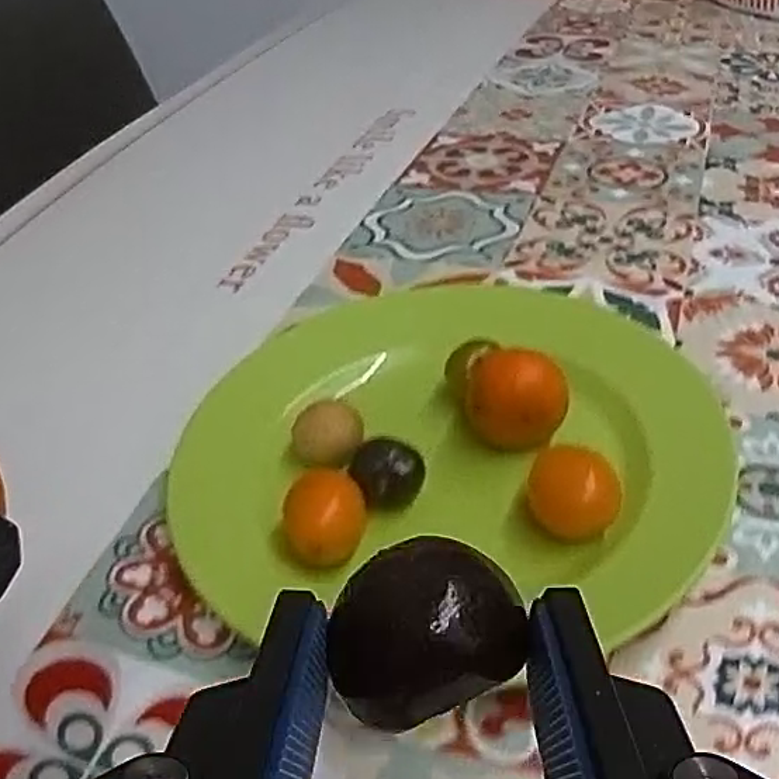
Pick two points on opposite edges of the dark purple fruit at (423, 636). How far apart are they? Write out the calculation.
Physical span ~ 2.4 cm
Opposite edges: (382, 549), (456, 704)
Apparent span = sqrt((456 - 382)**2 + (704 - 549)**2) = 172 px
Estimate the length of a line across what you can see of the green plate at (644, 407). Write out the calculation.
Physical span ~ 21.9 cm
Opposite edges: (174, 455), (738, 471)
Apparent span = sqrt((738 - 174)**2 + (471 - 455)**2) = 564 px
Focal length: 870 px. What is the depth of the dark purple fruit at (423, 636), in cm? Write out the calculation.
Distance = focal length * physical span / apparent span = 870 * 2.4 / 172 = 12.1 cm
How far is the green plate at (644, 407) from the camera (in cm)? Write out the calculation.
Distance = focal length * physical span / apparent span = 870 * 21.9 / 564 = 33.8 cm
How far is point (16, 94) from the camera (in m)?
1.02
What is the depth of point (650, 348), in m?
0.37
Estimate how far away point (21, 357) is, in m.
0.45
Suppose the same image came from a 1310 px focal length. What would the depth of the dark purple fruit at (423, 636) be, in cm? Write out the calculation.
Distance = focal length * physical span / apparent span = 1310 * 2.4 / 172 = 18.3 cm
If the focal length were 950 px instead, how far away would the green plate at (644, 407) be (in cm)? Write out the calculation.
Distance = focal length * physical span / apparent span = 950 * 21.9 / 564 = 36.9 cm
